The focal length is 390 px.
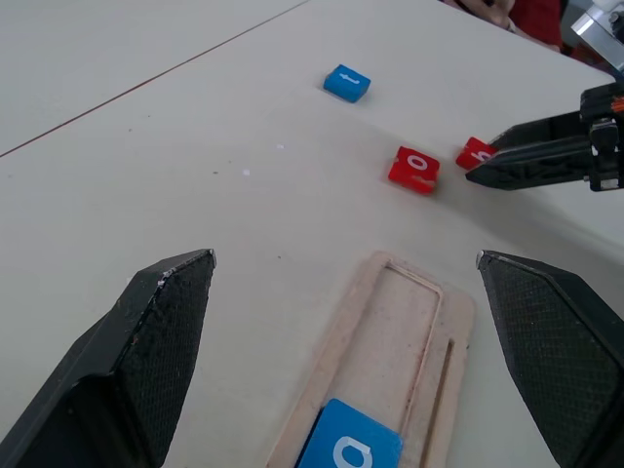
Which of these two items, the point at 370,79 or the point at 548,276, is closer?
the point at 548,276

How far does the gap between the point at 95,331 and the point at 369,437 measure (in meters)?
0.11

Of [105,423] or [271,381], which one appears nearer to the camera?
[105,423]

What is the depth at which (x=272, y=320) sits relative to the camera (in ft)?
0.55

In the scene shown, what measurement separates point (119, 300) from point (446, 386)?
14.0 cm

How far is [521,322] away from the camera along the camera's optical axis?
8.3 cm

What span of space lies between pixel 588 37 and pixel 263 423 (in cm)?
24.5

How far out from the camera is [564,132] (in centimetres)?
24.2

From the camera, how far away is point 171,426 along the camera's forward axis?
7.3 centimetres

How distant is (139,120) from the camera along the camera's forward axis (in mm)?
219

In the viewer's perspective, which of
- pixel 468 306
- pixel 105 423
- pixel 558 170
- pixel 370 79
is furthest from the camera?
pixel 370 79

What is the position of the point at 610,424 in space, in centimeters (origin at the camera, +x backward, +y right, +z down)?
(-5.8, 4.6, 2.9)

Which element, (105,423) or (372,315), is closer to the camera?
(105,423)

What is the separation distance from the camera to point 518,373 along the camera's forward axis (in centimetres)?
8.4

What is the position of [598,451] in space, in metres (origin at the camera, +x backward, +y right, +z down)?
(-0.061, 0.046, 0.035)

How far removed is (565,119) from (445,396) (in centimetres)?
19.7

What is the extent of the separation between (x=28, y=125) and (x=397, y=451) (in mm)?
228

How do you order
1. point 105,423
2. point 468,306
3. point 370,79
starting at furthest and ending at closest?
point 370,79, point 468,306, point 105,423

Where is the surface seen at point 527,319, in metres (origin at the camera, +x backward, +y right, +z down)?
(-0.080, 0.046, 0.018)

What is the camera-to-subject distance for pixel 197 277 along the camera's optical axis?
89 mm

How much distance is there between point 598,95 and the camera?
0.21m

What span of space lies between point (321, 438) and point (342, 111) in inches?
8.77

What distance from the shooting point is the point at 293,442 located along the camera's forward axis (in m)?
0.13
